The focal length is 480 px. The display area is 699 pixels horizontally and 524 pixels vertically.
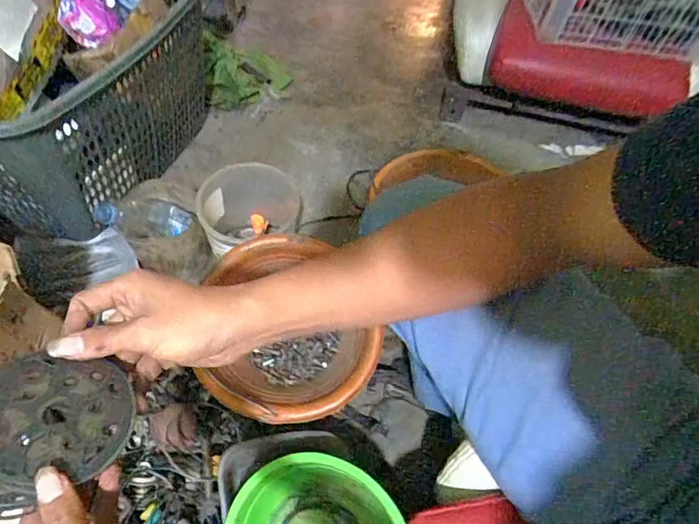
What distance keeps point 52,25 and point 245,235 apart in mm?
468

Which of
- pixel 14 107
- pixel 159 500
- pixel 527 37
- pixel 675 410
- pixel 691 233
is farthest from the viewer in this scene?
pixel 527 37

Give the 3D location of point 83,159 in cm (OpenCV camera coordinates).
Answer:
(-42.7, -16.5, 71.5)

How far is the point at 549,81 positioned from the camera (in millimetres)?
1114

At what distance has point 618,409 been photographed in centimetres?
44.1

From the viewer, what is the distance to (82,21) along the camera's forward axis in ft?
2.34

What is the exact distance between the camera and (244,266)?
66.0cm

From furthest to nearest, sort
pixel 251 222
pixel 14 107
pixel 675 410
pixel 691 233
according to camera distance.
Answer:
pixel 251 222 → pixel 14 107 → pixel 675 410 → pixel 691 233

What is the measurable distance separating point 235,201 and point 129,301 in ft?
1.91

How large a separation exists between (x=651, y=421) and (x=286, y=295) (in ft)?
1.07

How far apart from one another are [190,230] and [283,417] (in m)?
0.37

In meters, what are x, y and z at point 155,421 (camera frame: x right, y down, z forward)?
(-0.276, 0.226, 0.634)

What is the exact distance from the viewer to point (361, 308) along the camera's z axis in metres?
0.37

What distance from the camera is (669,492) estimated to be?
42.0 cm

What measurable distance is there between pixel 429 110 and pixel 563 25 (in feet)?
1.00

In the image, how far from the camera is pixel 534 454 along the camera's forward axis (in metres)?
0.46

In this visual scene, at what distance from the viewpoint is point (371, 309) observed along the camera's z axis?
14.51 inches

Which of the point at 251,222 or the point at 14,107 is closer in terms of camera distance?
the point at 14,107

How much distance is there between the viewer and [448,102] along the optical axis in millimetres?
1198

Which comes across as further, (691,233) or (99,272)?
(99,272)

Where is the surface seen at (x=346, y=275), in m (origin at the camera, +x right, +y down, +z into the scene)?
(-0.005, 0.011, 0.359)

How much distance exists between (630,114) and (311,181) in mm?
721

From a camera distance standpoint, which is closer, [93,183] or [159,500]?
[159,500]
